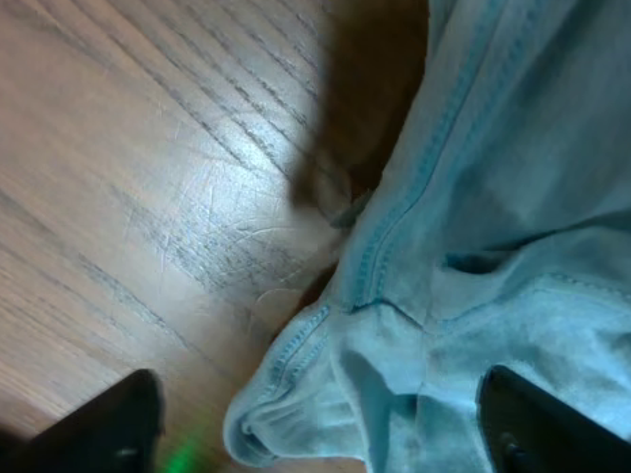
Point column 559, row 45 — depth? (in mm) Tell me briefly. From the lens, point column 559, row 45 is about 105 mm away.
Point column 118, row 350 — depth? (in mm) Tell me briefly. From the lens, point column 118, row 350 is about 182 mm away.
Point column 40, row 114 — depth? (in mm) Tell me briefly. From the lens, point column 40, row 114 is about 140 mm away.
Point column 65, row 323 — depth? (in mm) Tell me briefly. From the lens, point column 65, row 323 is about 179 mm away.
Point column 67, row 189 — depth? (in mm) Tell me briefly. From the lens, point column 67, row 189 is about 151 mm away.
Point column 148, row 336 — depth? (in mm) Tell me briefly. From the lens, point column 148, row 336 is about 176 mm away.
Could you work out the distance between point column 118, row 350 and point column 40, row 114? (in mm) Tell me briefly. As the crow flies, point column 118, row 350 to point column 40, row 114 is 96 mm.
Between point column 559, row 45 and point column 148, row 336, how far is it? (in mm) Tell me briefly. The distance separating point column 148, row 336 and point column 559, row 45 is roughly 168 mm.
